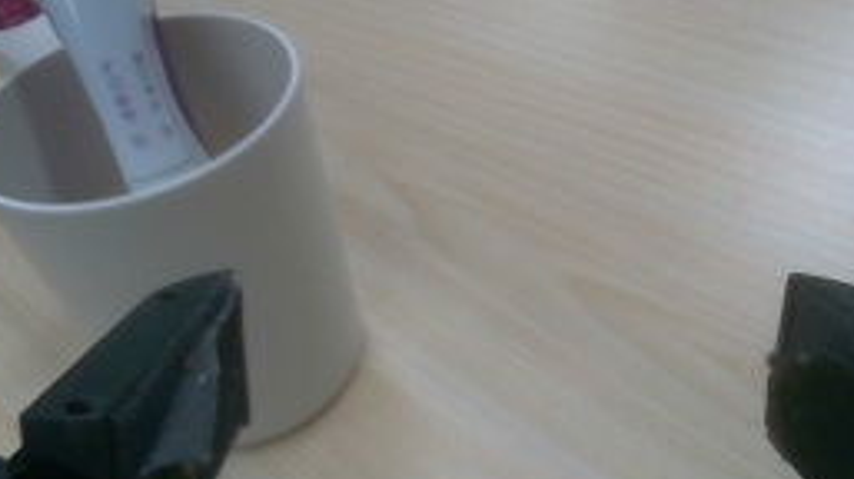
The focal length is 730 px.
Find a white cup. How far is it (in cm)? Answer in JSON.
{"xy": [111, 241], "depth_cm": 14.5}
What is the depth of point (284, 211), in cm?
16.6
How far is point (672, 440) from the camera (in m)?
0.196
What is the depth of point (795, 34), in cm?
32.5
